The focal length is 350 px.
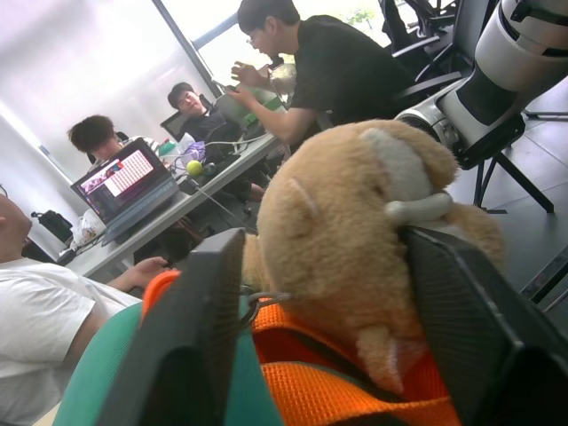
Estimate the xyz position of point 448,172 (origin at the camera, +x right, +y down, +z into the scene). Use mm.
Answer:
(55, -14, 115)

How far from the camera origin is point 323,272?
0.327 ft

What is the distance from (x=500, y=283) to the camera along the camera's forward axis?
2.66 inches

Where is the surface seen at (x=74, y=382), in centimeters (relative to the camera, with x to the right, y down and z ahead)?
(-6.1, 4.9, 10.1)

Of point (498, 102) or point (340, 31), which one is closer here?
point (498, 102)

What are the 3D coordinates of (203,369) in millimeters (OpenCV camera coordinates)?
(-15, 29, 65)

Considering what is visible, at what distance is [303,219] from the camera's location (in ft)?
0.341

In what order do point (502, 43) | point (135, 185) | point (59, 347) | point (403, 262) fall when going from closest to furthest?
point (403, 262), point (502, 43), point (59, 347), point (135, 185)

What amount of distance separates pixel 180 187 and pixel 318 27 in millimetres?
695

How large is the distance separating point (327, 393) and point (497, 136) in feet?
1.029

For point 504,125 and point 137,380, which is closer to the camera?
point 137,380

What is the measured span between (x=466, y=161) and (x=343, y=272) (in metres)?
0.305

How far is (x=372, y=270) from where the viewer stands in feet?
0.315

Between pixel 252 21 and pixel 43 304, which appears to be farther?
pixel 252 21

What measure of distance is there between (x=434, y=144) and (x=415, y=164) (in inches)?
0.57

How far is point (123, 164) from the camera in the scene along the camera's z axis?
1398 mm

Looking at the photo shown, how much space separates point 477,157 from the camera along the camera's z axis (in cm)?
33.7

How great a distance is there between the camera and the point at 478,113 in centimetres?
31.3

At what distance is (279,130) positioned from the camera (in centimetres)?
106.7

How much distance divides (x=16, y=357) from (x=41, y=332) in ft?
0.215

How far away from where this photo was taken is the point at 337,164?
0.355 feet

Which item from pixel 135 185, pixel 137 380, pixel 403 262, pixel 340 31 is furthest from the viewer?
pixel 135 185

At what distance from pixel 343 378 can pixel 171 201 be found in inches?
47.59
